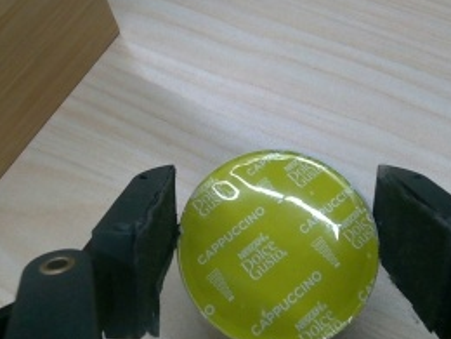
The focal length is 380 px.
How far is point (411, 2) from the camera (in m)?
0.183
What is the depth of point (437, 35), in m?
0.174
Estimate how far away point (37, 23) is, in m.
0.134
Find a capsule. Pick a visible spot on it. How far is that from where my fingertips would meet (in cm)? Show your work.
Where the fingertips would meet: pixel (271, 188), depth ≈ 11.2 cm
Capsule: pixel (278, 247), depth ≈ 8.4 cm
Forward = object depth − fingertip depth = 8.4 − 11.2 = -2.8 cm
Right of the fingertips ≈ -0.1 cm
Down from the fingertips ≈ 1.1 cm
Total distance = √(forward² + right² + down²) = √((-2.8)² + (-0.1)² + 1.1²) = 3.0 cm
